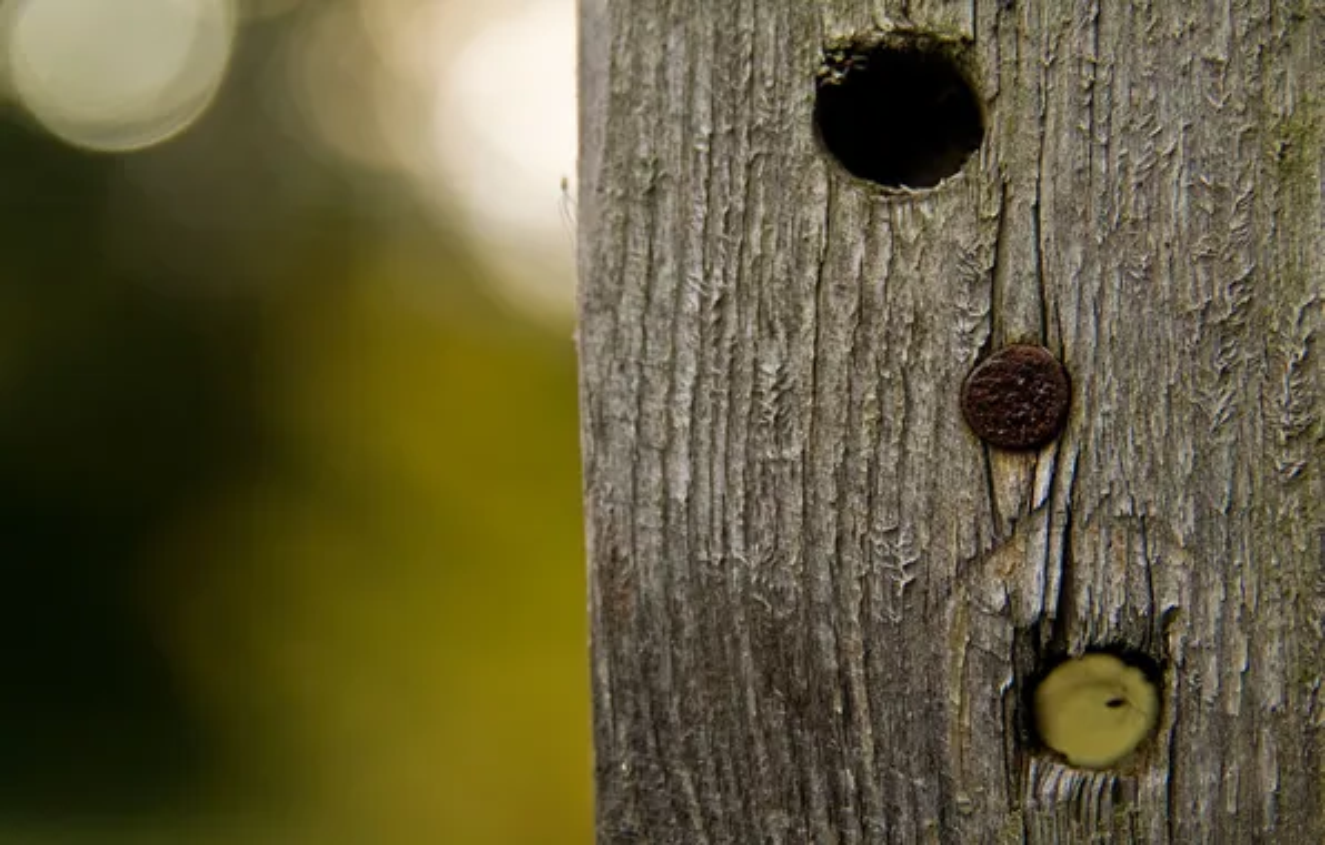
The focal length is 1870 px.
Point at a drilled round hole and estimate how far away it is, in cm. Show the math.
Location: (899, 112)
Endpoints: (819, 87), (983, 136)
Span in pixels = √((983 - 819)² + (136 - 87)²) = 171 px
True span ≈ 1.6 cm
Depth = focal length · true span / span in pixels = 1870 · 1.6 / 171 = 17.5 cm
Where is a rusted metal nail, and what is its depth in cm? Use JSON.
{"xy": [1017, 399], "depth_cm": 15.4}
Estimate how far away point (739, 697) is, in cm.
16.2
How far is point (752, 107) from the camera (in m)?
0.160
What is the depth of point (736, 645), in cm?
16.2
